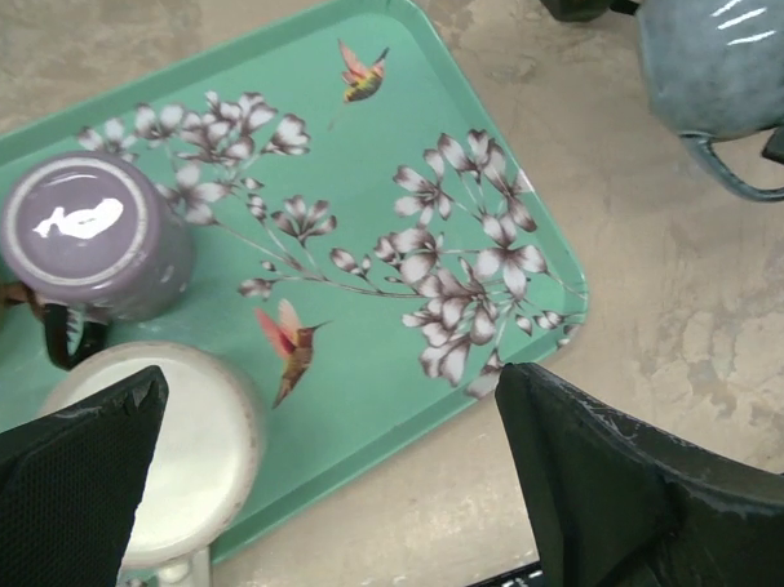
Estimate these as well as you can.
> If the blue-grey glazed mug were slid straight up to the top edge of the photo, would it still be in the right half?
Yes
> Is the claim 'the blue-grey glazed mug is not on the left side of the photo' correct?
Yes
